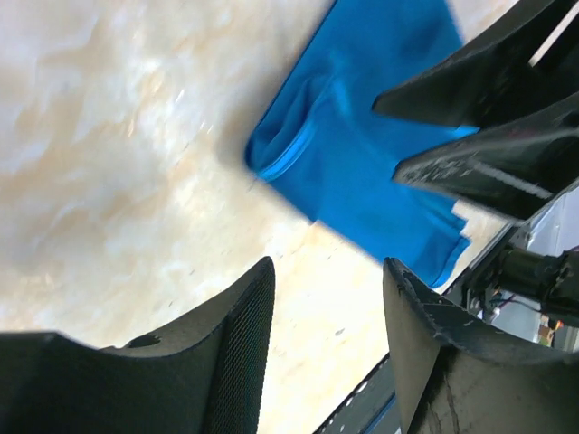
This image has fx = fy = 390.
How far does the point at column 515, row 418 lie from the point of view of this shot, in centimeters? 4.6
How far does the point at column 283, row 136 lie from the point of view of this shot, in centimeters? 20.3
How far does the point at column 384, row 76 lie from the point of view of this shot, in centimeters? 24.9
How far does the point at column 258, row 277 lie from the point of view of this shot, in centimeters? 12.2
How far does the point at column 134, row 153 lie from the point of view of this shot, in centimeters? 16.6
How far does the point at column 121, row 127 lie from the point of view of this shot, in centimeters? 16.0
